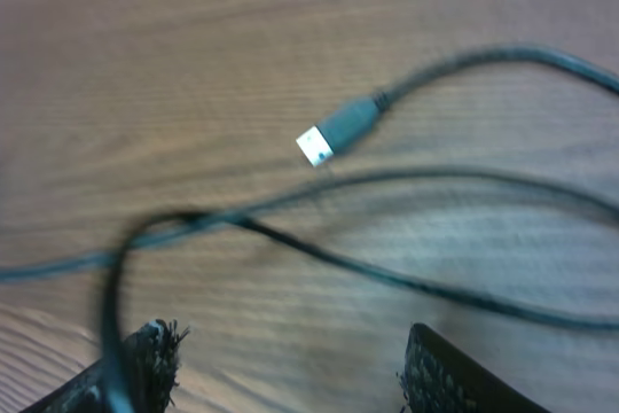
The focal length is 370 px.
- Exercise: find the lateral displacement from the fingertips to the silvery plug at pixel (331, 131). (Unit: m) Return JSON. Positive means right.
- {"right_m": 0.018}
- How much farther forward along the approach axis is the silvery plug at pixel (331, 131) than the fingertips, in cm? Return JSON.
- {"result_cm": 11.5}
